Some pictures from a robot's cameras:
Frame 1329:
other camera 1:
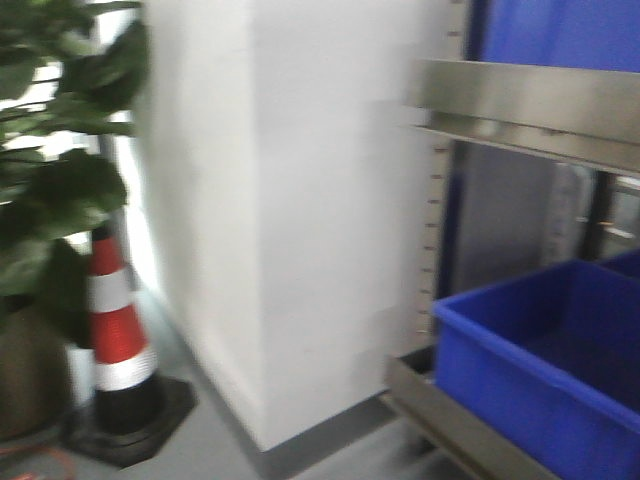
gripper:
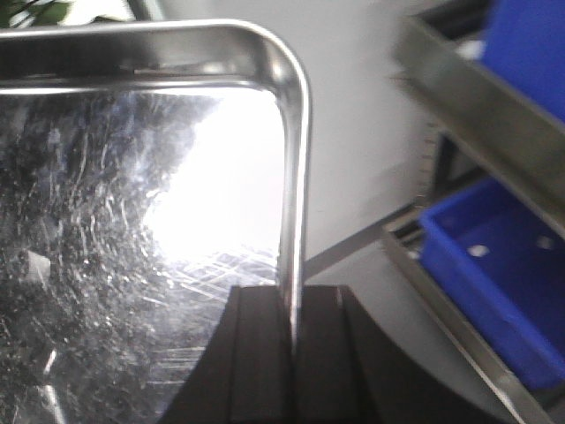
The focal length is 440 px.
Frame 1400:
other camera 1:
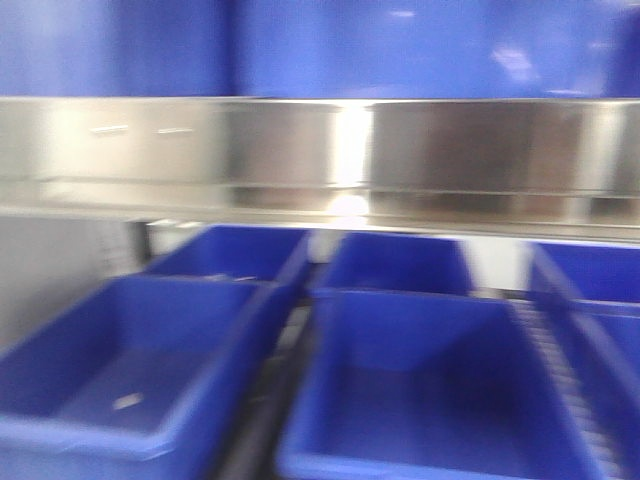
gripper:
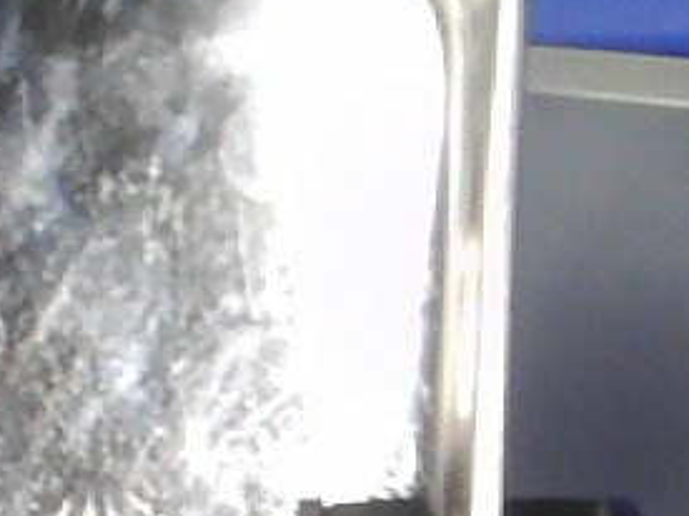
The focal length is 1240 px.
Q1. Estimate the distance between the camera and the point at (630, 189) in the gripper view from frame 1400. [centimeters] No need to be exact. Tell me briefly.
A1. Depth: 41 cm.

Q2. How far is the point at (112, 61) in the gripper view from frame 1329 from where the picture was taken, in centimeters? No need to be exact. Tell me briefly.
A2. About 17 cm.

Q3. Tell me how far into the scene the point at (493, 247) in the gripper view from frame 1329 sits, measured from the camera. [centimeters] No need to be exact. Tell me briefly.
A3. 101 cm.

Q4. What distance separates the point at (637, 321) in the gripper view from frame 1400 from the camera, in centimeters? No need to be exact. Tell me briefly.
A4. 38 cm from the camera.

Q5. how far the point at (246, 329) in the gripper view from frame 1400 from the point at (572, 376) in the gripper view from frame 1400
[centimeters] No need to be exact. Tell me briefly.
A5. Looks like 25 cm.

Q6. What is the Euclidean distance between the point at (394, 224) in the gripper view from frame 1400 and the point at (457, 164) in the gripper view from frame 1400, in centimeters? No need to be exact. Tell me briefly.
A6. Roughly 1 cm in a straight line.

